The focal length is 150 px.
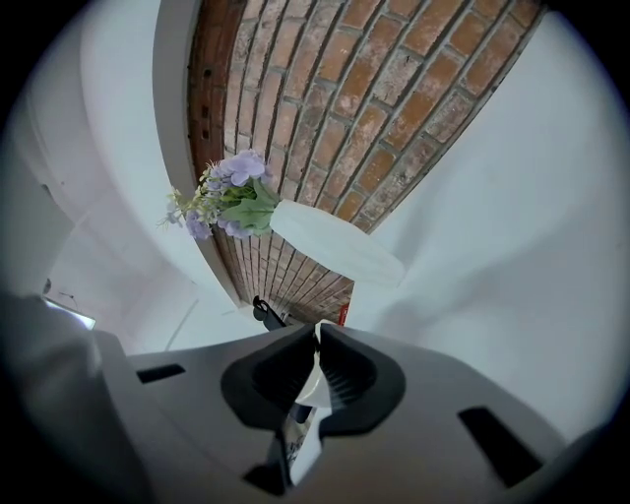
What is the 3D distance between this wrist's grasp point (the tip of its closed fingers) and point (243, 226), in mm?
159

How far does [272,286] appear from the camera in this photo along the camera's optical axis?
1154 millimetres

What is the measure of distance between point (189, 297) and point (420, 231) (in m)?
3.071

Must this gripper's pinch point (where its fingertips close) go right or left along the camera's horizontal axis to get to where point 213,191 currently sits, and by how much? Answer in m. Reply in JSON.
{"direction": "left", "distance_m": 0.120}

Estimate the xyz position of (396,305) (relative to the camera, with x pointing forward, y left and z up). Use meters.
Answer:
(0.199, -0.119, -0.080)

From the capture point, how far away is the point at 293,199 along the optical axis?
445mm

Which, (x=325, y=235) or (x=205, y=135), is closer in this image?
(x=325, y=235)

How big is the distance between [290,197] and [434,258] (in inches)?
15.98

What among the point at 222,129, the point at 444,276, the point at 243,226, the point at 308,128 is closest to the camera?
the point at 444,276

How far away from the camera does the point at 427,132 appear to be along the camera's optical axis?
20.2 centimetres

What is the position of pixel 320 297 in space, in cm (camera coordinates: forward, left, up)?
(94.5, -2.5, -29.7)

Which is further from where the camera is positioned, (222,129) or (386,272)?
(222,129)

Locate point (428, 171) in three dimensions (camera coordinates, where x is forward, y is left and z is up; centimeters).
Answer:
(25.5, -24.4, 17.6)

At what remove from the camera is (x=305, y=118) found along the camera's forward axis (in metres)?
0.263

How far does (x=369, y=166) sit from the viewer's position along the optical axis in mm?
300

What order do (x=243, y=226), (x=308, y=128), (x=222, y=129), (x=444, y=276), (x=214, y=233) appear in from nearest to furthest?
1. (x=444, y=276)
2. (x=243, y=226)
3. (x=308, y=128)
4. (x=222, y=129)
5. (x=214, y=233)

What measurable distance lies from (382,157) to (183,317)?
3.094 m

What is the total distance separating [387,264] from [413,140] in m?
0.261

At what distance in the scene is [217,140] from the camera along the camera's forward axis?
357mm

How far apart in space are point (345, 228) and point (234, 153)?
44.6 cm

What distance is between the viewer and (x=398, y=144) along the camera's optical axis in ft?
0.798

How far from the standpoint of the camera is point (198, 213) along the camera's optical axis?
0.509 ft

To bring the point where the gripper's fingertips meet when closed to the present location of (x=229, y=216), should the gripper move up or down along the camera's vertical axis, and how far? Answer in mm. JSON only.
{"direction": "up", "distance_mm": 100}

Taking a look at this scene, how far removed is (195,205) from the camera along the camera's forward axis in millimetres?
148

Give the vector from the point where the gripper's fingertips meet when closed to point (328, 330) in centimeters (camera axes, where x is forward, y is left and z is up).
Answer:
(-1.2, -1.5, 0.0)

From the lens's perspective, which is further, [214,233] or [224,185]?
[214,233]

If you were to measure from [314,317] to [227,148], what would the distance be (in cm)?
142.1
